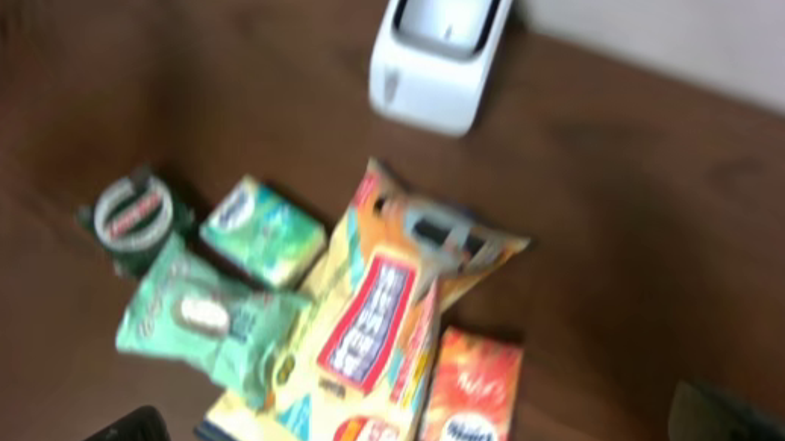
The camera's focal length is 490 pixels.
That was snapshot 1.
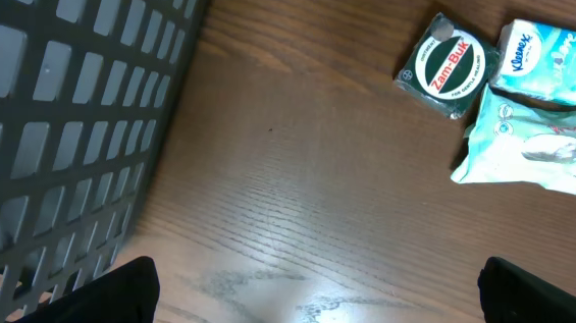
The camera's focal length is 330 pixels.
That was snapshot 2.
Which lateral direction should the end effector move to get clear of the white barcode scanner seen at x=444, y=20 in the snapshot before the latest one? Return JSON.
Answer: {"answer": "left"}
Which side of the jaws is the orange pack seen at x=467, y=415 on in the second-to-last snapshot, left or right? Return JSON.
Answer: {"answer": "right"}
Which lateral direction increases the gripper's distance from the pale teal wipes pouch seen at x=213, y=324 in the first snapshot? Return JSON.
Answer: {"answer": "right"}
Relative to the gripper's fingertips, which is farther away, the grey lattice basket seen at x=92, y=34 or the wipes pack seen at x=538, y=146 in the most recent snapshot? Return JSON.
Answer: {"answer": "wipes pack"}
